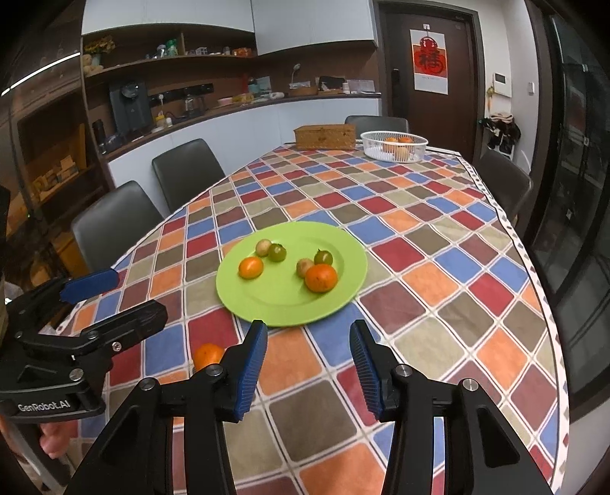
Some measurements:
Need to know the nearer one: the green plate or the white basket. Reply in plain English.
The green plate sits closer.
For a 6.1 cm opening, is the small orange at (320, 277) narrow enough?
Yes.
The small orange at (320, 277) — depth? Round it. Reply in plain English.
Somewhere near 29 cm.
